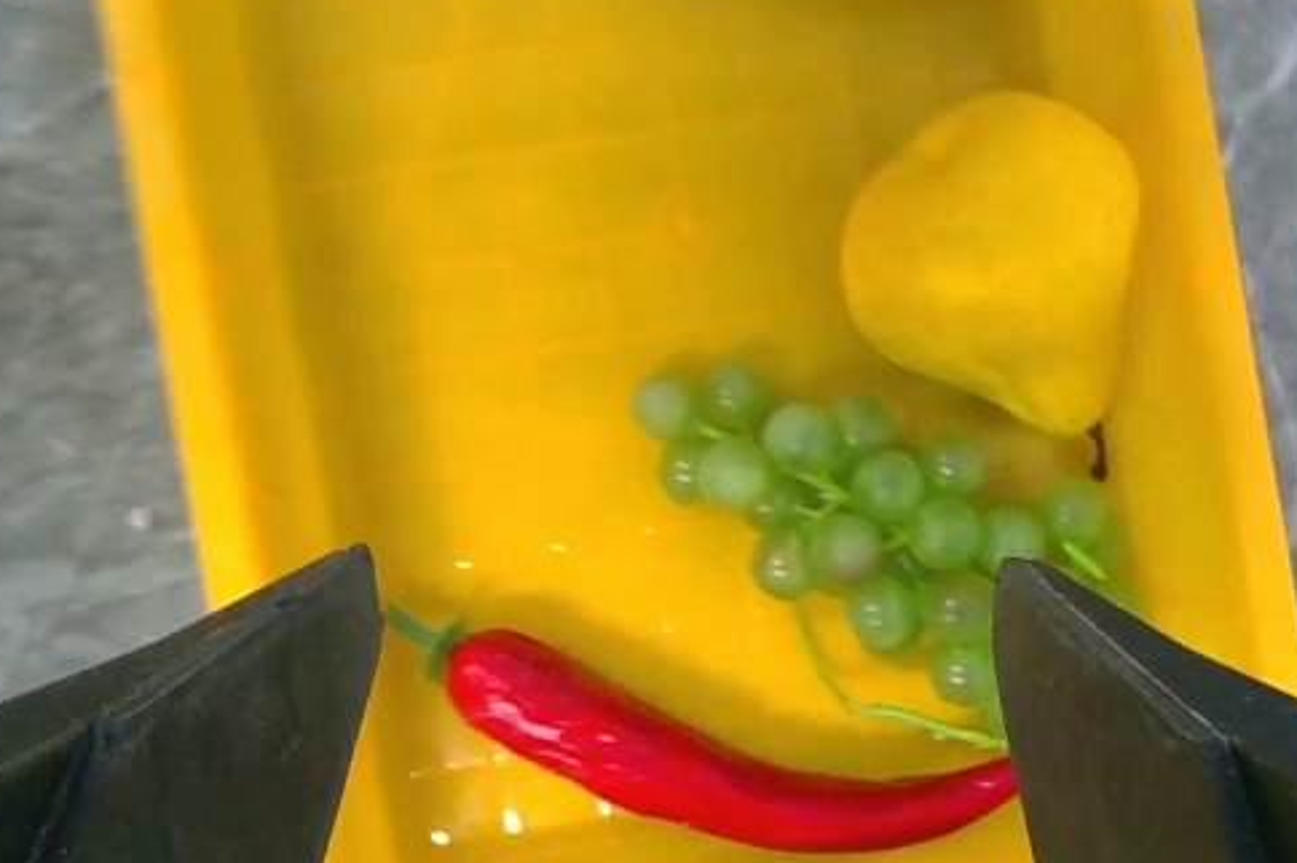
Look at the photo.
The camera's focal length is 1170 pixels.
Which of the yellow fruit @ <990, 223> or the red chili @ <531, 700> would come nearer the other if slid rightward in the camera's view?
the red chili
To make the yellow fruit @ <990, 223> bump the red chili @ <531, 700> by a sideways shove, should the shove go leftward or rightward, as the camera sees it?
leftward
